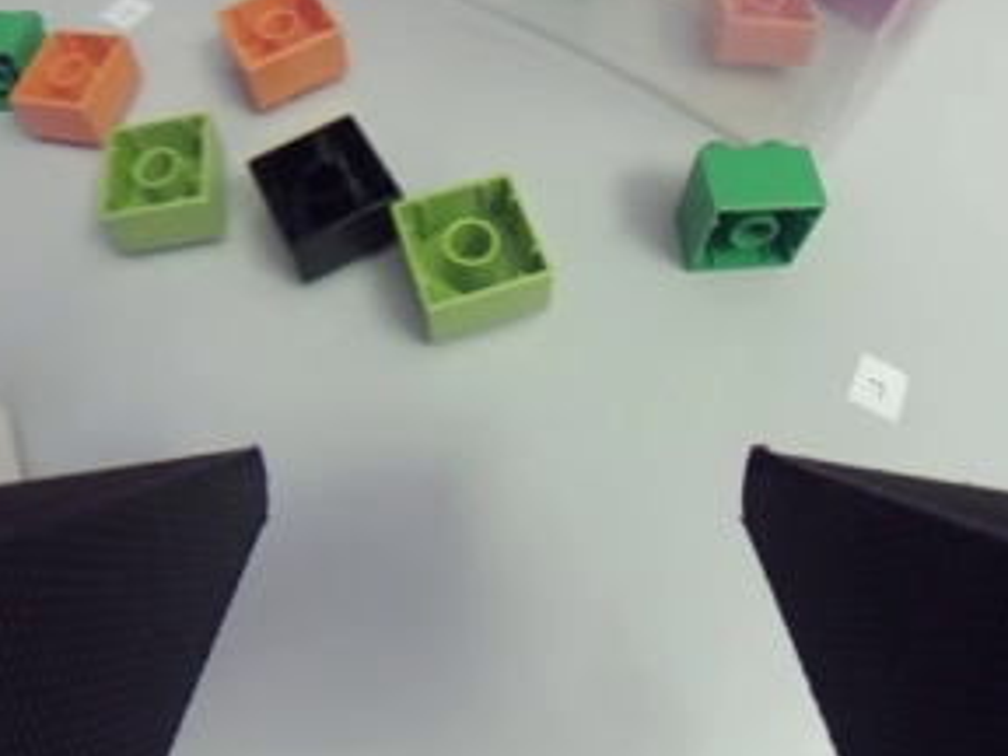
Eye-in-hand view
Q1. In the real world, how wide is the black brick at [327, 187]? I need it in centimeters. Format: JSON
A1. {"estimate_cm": 3.1}

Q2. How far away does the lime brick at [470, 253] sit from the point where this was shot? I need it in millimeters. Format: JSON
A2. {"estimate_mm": 202}

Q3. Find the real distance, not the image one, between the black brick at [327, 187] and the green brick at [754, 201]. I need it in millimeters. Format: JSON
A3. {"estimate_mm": 110}

